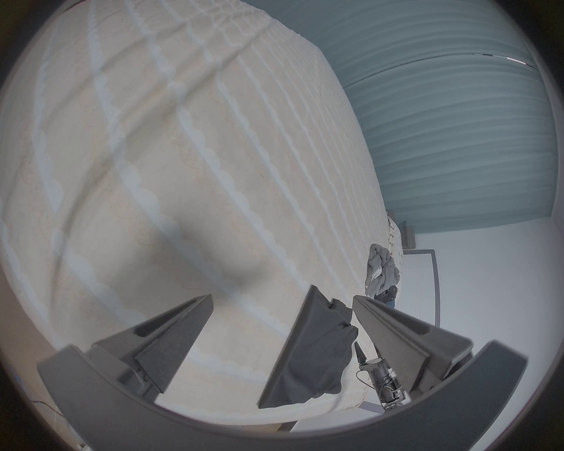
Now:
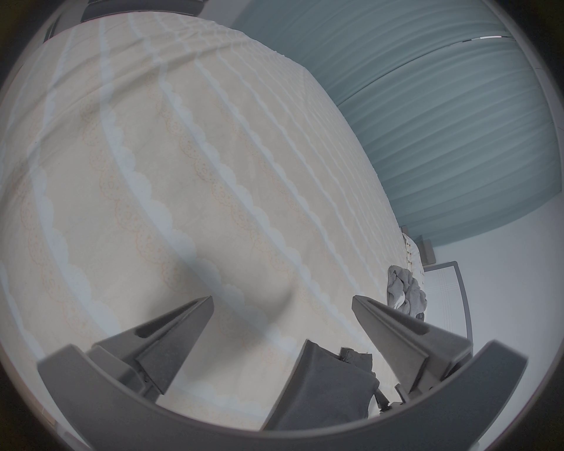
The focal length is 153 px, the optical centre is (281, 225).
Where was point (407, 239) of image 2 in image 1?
[392, 222]
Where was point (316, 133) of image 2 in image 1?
[327, 127]
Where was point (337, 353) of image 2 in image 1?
[330, 301]
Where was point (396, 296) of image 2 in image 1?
[374, 268]
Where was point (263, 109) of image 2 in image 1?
[291, 110]
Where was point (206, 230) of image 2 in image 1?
[268, 212]
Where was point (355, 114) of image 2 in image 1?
[360, 99]
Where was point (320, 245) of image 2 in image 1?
[325, 223]
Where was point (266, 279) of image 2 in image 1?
[297, 243]
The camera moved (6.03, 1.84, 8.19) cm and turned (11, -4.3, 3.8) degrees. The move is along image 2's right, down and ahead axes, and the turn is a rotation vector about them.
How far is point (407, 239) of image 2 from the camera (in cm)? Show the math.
Match in image 1: (392, 222)
Lens distortion: too large to triangulate
Depth by eye ~ 106.6 cm
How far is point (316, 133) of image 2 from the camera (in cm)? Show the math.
Match in image 1: (327, 127)
Lens distortion: too large to triangulate
Depth by eye ~ 35.0 cm
